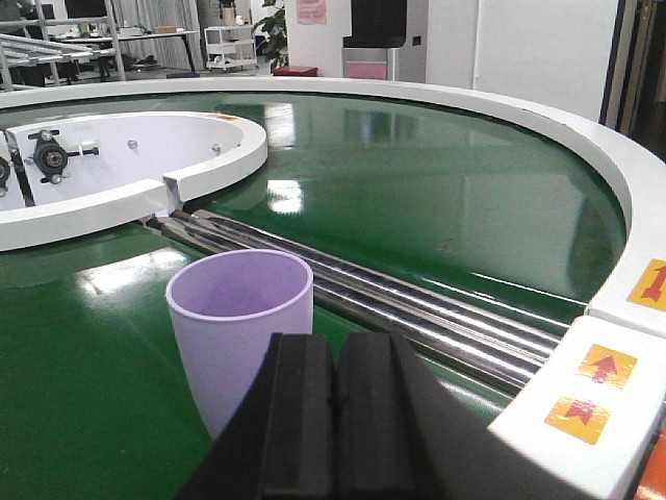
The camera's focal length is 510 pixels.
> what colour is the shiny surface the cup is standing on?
the surface is dark green.
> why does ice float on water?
ice floats because it's less dense than liquid water.
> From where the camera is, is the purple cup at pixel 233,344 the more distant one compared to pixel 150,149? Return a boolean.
False
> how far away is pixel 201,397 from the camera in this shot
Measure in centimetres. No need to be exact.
27
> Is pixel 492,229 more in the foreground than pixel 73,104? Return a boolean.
True
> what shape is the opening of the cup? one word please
round
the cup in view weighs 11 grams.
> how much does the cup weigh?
11 grams
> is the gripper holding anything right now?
no, it doesn't look like the gripper is holding anything.
